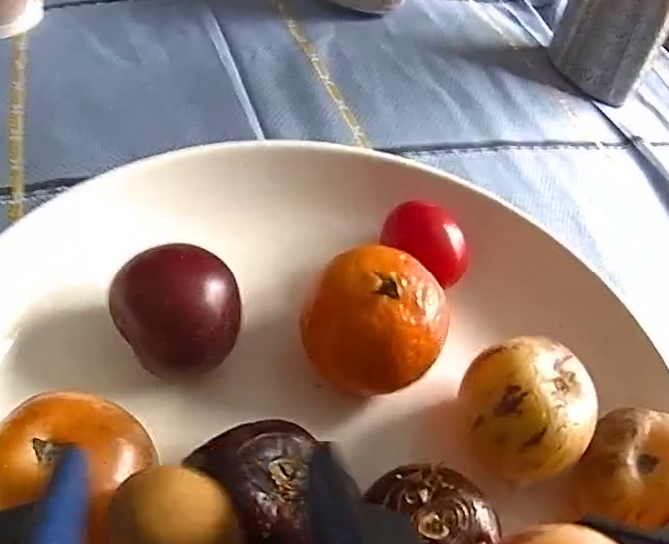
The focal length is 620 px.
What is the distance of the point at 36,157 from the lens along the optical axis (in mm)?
236

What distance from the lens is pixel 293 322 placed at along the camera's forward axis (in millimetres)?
201

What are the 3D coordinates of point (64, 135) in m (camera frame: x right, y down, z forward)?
(-0.117, -0.062, 0.248)

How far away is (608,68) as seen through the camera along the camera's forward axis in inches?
14.31

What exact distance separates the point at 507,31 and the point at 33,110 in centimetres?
32.0

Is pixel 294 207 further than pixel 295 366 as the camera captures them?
Yes

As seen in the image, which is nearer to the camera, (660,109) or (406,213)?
(406,213)

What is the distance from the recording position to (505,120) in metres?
0.326

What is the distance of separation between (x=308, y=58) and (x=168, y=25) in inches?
3.21

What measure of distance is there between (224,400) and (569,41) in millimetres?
333

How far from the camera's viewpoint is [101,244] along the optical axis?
0.183 metres

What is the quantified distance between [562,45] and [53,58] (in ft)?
1.042

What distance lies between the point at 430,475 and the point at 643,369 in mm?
97

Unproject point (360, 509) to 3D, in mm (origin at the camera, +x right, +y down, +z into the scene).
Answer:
(5, 38, 95)

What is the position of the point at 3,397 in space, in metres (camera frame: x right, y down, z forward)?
(-0.093, 0.036, 0.153)

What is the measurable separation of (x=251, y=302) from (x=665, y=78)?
398 millimetres

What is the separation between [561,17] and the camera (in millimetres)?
372

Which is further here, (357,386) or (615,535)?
(357,386)

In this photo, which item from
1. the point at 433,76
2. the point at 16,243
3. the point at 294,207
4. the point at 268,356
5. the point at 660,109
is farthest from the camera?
the point at 660,109

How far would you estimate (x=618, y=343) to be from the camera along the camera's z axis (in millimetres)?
205

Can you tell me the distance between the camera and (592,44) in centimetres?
35.8

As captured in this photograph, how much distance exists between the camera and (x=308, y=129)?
281 mm

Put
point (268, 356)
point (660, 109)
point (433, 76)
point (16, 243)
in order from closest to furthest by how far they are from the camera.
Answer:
point (16, 243)
point (268, 356)
point (433, 76)
point (660, 109)
